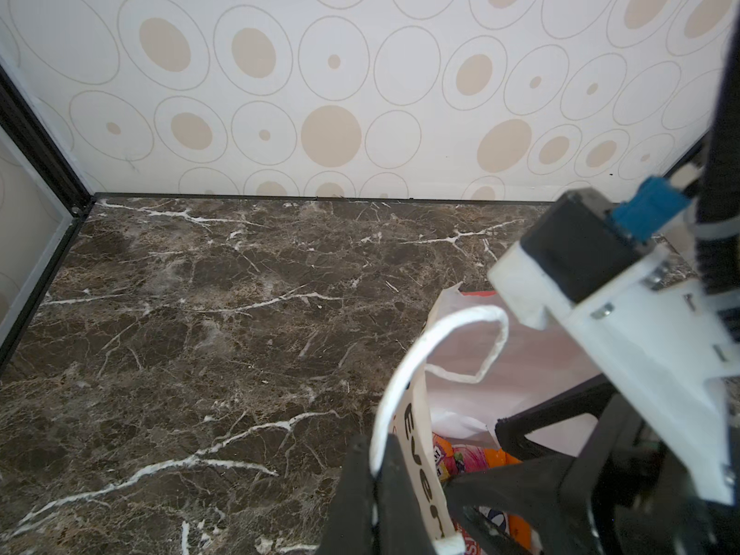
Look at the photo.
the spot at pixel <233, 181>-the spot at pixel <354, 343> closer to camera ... The spot at pixel <354, 343>
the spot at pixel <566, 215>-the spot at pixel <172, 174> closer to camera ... The spot at pixel <566, 215>
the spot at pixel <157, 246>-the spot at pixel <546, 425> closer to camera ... The spot at pixel <546, 425>
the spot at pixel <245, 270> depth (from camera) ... 47.9 centimeters
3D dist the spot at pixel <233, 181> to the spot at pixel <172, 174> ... 9.9 centimeters
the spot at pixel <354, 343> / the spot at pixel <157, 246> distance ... 33.8 centimeters
